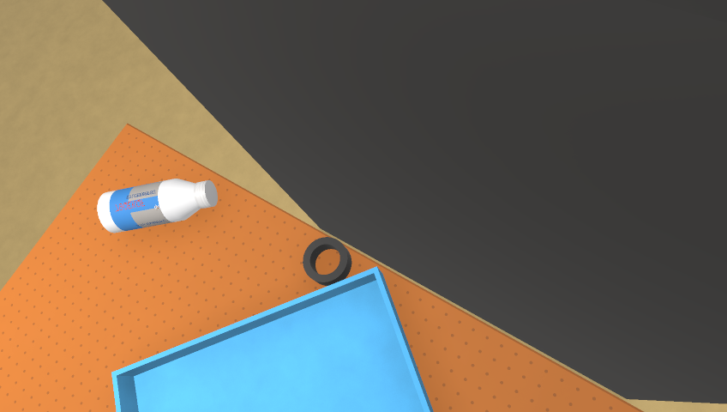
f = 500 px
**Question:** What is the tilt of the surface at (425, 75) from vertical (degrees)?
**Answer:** about 0°

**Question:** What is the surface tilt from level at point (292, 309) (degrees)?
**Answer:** about 86°

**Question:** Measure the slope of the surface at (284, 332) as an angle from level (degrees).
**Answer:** about 0°

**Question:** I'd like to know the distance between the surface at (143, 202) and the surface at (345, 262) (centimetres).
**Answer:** about 24 cm

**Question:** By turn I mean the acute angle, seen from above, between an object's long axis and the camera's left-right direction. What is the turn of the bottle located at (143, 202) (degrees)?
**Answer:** about 6°

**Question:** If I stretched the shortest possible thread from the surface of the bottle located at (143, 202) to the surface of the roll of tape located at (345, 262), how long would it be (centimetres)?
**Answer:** about 12 cm

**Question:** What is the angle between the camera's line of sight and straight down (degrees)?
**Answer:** about 24°

